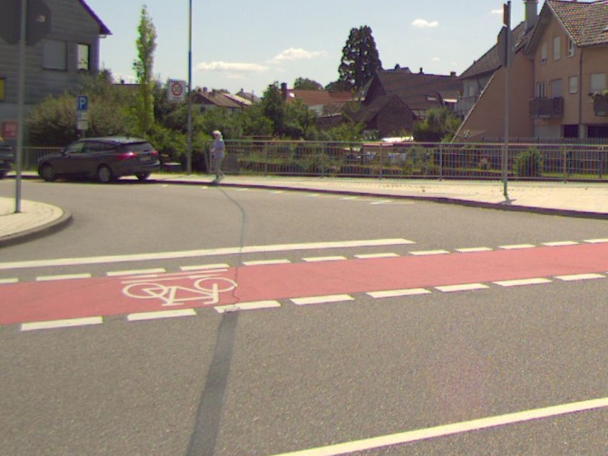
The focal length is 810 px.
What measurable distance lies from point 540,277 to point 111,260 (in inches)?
187

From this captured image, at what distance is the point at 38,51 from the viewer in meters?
40.8

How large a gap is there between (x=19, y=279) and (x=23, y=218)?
15.2 ft

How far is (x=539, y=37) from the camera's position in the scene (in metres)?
52.4

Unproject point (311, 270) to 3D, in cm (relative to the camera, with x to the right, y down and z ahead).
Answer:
(11, 42, 865)

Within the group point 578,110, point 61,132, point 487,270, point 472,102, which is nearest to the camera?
point 487,270

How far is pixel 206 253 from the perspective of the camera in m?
10.1

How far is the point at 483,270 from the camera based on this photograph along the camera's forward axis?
339 inches

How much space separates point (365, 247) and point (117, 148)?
2057cm

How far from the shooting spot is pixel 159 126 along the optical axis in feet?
129

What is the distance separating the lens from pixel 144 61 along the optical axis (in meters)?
36.3

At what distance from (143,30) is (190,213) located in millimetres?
23468

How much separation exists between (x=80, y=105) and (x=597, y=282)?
99.2ft

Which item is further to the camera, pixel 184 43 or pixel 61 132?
pixel 61 132

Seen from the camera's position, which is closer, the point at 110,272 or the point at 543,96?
the point at 110,272

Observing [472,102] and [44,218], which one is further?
[472,102]

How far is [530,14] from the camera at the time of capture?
58762mm

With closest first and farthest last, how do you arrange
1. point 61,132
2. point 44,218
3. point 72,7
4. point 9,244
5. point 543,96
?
point 9,244, point 44,218, point 61,132, point 72,7, point 543,96

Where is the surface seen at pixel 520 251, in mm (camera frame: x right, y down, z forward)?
(2581, 301, 9591)

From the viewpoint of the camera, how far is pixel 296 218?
13.7 metres

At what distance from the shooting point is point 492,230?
1164 cm

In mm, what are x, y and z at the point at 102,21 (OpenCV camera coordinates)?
(-9905, -10106, 43664)

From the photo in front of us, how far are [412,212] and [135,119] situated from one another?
2437 centimetres
